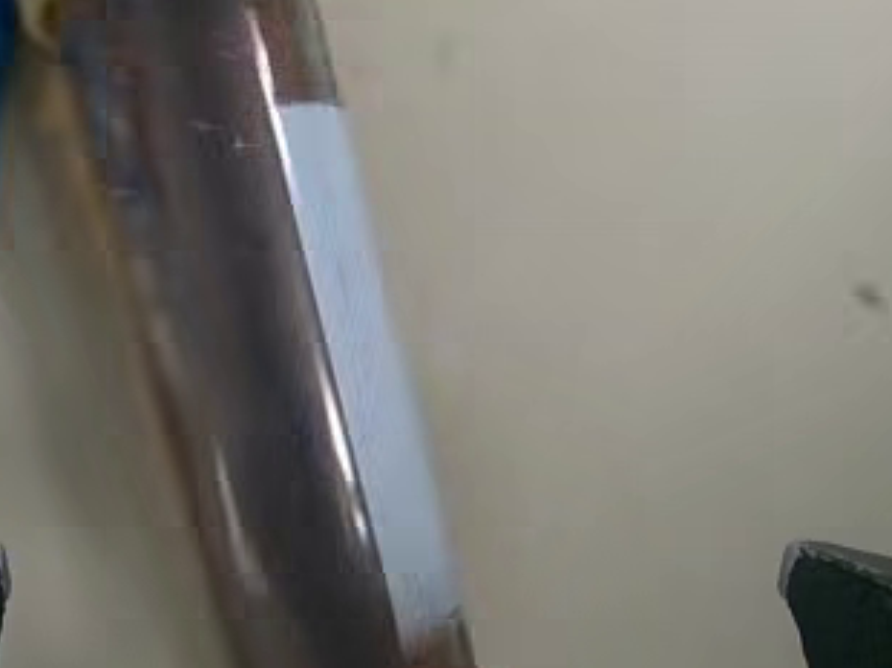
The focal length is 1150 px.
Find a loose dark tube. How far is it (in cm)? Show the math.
Location: (274, 453)
Opposite edges: (167, 429), (405, 371)
Apparent size = √((405 − 167)² + (429 − 371)²) = 245 px
Physical size ≈ 2.8 cm
Depth = focal length × physical size / apparent size = 1150 × 2.8 / 245 = 13.1 cm
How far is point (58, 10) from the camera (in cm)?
12.6
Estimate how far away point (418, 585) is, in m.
0.13
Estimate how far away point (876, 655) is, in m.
0.09
